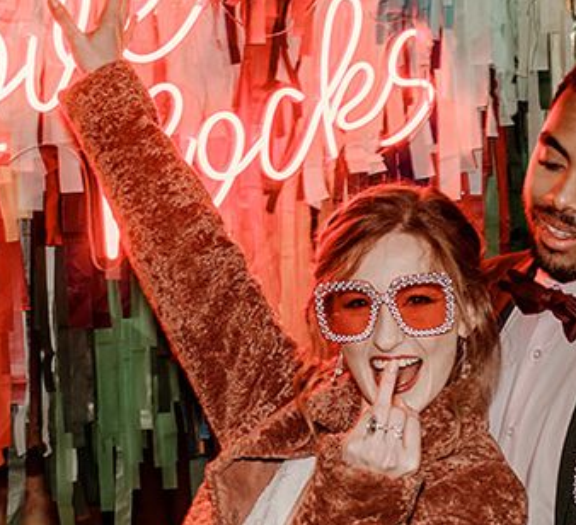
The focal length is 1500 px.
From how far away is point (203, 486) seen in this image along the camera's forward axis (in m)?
2.31

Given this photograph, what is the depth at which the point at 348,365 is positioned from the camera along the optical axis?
2.20 metres

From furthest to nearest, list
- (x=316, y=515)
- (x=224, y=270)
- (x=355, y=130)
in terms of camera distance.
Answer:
1. (x=355, y=130)
2. (x=224, y=270)
3. (x=316, y=515)

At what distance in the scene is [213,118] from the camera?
2659mm

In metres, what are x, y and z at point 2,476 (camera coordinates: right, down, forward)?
(-0.82, 0.61, 4.24)

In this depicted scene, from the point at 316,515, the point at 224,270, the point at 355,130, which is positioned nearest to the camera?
the point at 316,515

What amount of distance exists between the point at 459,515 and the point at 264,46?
3.40 feet

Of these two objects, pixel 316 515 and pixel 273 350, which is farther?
pixel 273 350

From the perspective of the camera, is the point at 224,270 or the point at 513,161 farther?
the point at 513,161

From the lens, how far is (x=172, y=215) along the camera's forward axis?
2.36 meters

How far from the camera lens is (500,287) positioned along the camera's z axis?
2.45m

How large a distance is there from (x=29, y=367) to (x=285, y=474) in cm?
60

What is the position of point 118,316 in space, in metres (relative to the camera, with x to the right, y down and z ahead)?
(-0.30, 0.10, 2.66)

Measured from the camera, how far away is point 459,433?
2.12m

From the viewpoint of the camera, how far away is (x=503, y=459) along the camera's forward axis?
7.04ft

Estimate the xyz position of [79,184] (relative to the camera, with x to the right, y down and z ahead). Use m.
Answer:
(-0.36, -0.13, 2.55)

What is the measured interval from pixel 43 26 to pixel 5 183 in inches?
10.6

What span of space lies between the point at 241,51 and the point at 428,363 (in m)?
0.83

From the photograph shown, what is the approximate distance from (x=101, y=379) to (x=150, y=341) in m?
0.12

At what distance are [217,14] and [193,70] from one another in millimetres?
117

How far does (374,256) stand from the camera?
87.0 inches

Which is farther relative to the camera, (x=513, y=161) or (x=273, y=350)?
(x=513, y=161)

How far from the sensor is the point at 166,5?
2.65m
